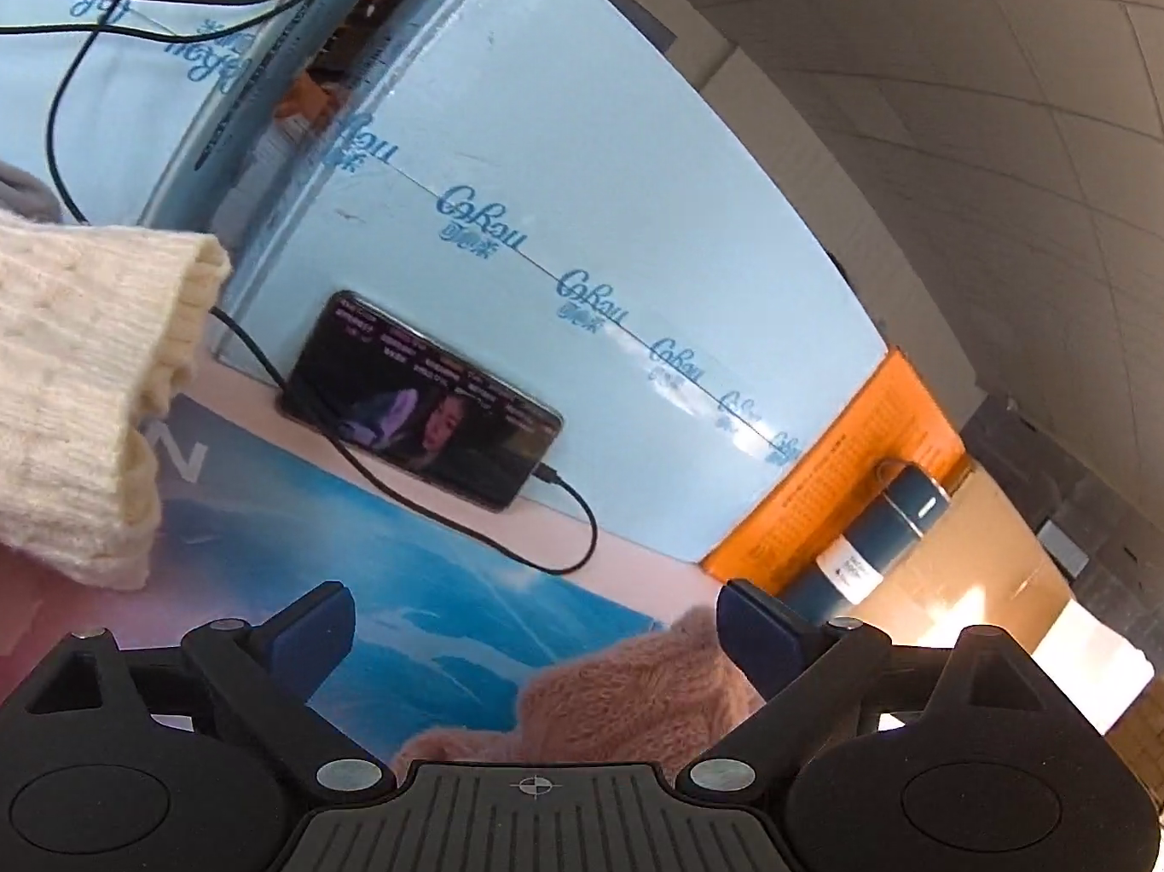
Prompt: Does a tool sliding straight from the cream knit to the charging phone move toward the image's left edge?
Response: No.

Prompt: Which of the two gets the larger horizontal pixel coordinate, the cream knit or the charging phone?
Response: The charging phone.

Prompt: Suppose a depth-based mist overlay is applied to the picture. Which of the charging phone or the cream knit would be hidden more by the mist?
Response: The charging phone.

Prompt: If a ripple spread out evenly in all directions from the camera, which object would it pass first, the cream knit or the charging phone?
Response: The cream knit.

